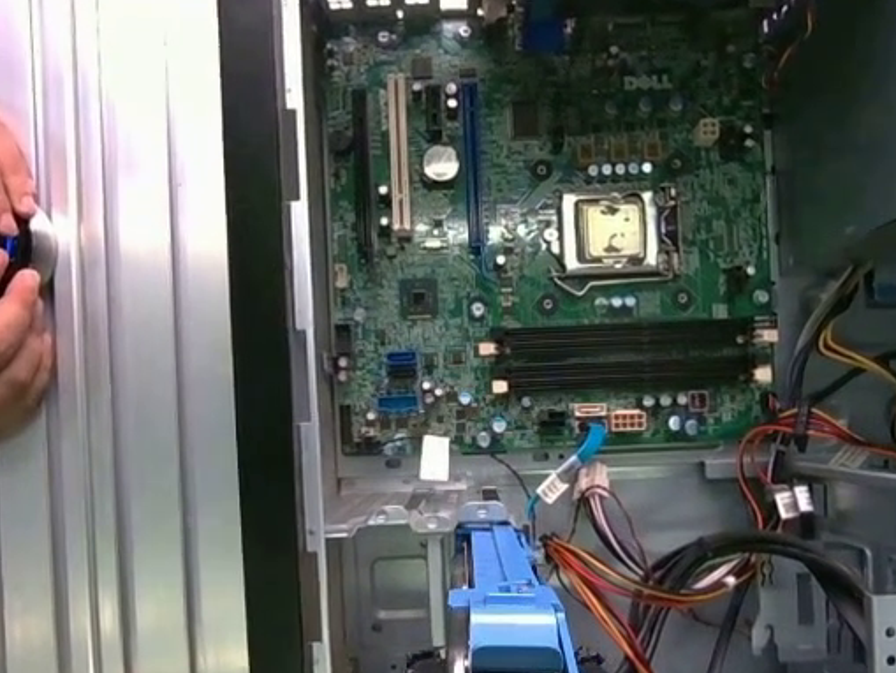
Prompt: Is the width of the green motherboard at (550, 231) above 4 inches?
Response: Yes

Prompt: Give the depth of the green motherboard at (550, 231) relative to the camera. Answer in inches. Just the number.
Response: 15.3

